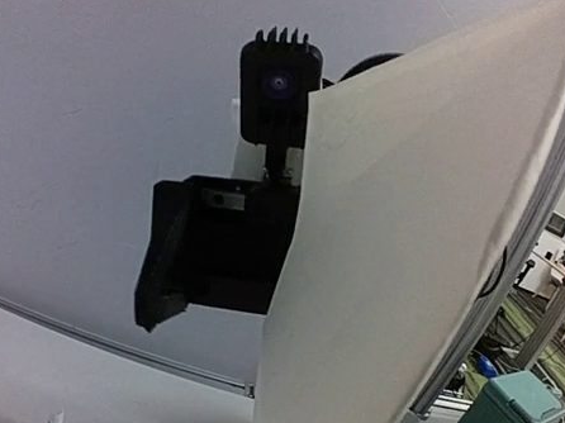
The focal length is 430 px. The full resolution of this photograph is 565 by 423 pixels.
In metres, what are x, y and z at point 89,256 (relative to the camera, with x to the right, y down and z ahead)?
(-0.328, 0.074, 0.681)

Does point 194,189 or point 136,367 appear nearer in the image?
point 194,189

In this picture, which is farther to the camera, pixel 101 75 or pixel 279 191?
pixel 101 75

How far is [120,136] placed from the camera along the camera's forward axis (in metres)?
0.619

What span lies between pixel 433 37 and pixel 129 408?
0.740 m

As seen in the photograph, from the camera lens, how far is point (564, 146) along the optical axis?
664 mm

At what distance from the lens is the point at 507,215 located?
2.09 inches

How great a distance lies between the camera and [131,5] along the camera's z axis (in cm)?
55.4

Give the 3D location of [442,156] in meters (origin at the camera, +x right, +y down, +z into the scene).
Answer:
(0.028, -0.010, 0.073)

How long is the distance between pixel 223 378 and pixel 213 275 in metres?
0.612

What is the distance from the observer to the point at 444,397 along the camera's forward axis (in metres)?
0.915

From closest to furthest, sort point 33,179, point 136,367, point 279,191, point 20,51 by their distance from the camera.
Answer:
point 279,191 < point 20,51 < point 33,179 < point 136,367

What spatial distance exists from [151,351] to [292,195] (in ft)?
2.111

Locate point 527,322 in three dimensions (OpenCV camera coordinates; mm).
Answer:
(2807, 1222, 4274)

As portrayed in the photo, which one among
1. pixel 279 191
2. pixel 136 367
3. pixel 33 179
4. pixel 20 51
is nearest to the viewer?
pixel 279 191

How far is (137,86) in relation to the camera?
59.7cm

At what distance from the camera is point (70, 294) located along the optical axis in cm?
70.3

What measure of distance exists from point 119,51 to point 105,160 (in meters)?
0.169

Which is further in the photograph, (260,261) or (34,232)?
(34,232)

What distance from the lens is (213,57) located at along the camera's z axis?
1.943 ft

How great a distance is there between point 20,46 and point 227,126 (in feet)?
1.173

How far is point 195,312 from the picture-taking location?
72.9cm

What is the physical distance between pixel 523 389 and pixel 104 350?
2.778ft
